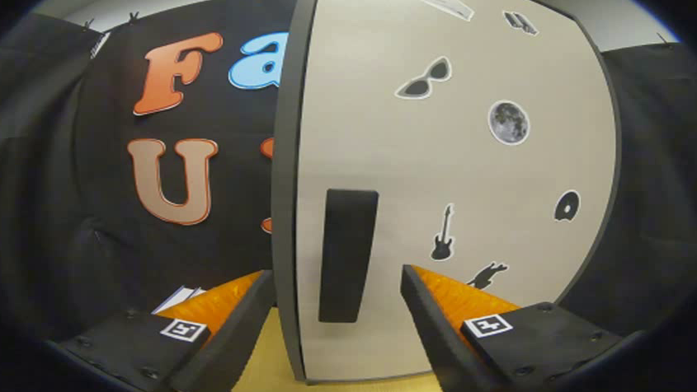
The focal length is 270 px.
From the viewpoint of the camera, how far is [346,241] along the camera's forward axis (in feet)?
0.561

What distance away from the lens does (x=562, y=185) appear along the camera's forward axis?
21.7 cm

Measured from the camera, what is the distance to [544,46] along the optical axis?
0.177 meters

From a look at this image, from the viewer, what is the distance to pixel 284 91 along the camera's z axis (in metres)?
0.169

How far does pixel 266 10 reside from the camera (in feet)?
1.966

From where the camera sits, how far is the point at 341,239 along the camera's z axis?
171 millimetres

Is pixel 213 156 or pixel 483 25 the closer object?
pixel 483 25

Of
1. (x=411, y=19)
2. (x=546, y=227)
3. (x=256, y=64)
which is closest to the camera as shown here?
(x=411, y=19)

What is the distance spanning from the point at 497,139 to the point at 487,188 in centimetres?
4.7

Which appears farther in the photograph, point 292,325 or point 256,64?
point 256,64

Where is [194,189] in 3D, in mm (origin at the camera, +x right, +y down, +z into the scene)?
(-411, -14, 638)

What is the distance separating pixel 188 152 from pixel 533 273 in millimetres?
773

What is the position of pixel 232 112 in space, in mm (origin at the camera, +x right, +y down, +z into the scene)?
(-297, -243, 614)

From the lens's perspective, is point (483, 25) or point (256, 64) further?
point (256, 64)

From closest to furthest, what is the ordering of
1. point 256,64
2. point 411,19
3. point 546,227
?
point 411,19, point 546,227, point 256,64

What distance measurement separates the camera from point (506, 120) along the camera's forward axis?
19.3 cm

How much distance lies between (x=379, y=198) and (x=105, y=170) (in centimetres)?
91.6

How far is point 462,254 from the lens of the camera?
0.222m

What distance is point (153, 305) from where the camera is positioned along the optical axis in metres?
0.706

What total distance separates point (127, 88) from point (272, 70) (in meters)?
0.512

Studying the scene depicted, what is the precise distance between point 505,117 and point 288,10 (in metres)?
0.763

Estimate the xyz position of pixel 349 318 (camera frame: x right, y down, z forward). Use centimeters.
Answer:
(0.1, 11.4, 19.9)

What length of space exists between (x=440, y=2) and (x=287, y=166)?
0.679ft
